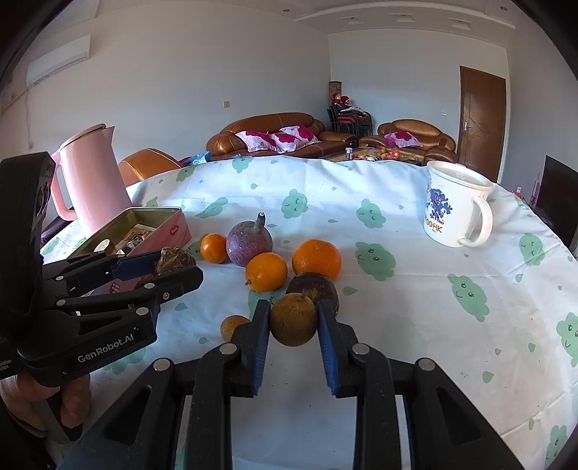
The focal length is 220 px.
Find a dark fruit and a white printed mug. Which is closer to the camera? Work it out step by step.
Dark fruit: at (316, 286), depth: about 17.4 cm
White printed mug: at (456, 203), depth: about 20.8 cm
Depths: 17.4 < 20.8
Closer to the camera: dark fruit
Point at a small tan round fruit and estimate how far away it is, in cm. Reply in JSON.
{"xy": [293, 313], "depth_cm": 10.7}
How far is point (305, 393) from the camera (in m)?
0.13
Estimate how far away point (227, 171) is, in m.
0.40
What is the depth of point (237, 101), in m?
2.46
